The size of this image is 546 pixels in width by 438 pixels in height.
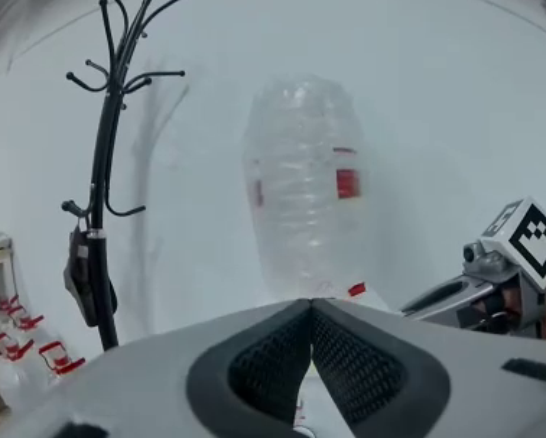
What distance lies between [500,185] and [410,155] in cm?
41.6

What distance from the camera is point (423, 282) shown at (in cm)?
61.9

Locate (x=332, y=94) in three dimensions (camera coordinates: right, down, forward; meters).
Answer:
(0.121, -0.262, 0.402)

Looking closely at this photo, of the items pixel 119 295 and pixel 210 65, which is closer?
pixel 210 65

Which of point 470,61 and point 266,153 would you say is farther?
point 470,61

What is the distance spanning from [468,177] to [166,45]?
1.28m

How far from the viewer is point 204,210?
0.71 meters

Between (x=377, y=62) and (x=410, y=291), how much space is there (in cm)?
81.3

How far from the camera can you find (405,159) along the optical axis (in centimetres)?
60.8

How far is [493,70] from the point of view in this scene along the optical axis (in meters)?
0.51

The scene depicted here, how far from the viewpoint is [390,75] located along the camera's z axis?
593mm

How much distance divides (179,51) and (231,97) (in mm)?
336

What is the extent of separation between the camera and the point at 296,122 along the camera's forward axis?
1.264 feet

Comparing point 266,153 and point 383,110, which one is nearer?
point 266,153

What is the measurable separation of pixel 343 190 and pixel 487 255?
27.4 centimetres

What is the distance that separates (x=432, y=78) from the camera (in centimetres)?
56.8

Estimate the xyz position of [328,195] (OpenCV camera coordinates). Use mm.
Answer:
(105, -43, 403)

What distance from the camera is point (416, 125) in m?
0.59

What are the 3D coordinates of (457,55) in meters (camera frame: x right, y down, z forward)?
(0.726, -0.652, 0.538)

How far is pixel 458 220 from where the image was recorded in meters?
0.59

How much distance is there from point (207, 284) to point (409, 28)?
1233mm
